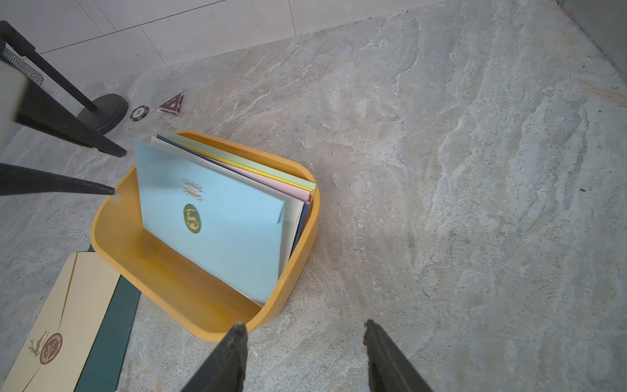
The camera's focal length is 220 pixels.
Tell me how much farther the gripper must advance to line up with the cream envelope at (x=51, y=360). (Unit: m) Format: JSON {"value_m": 0.091}
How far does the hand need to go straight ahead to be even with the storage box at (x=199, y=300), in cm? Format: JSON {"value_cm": 10.2}
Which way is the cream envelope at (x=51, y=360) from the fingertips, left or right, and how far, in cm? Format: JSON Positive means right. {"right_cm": -30.1}
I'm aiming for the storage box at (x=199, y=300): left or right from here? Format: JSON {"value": "left"}
